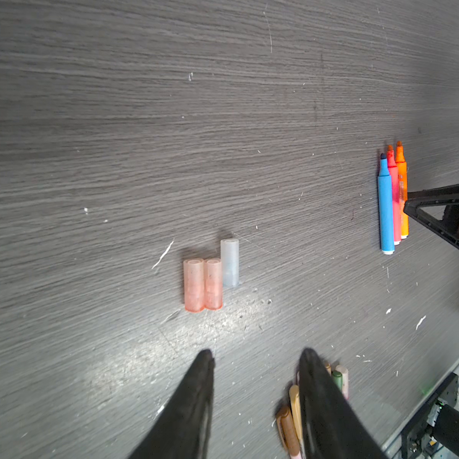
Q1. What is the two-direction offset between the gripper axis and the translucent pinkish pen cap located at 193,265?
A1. Left: 44 mm / down: 27 mm

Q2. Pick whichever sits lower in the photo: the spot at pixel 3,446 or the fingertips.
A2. The spot at pixel 3,446

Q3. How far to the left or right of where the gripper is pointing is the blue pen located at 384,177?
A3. Right: 165 mm

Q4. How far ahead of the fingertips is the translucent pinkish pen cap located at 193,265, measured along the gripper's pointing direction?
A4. Roughly 96 mm

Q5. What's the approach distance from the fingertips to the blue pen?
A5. Roughly 243 mm

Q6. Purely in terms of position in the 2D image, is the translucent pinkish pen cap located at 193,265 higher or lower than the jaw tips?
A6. Higher

